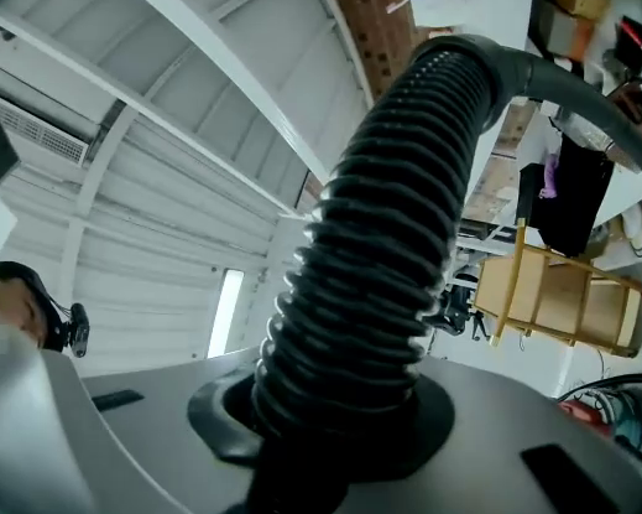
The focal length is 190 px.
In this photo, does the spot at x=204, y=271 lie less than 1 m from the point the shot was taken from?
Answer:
no
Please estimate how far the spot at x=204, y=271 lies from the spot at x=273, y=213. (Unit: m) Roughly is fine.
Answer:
1.2
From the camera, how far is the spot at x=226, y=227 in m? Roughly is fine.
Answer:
1.9
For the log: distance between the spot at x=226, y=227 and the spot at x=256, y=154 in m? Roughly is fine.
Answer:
1.3
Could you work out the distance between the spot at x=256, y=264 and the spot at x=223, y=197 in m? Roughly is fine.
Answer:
1.0
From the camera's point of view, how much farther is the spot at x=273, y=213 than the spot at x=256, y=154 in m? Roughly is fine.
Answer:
1.7
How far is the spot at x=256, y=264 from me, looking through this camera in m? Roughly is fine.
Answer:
2.4
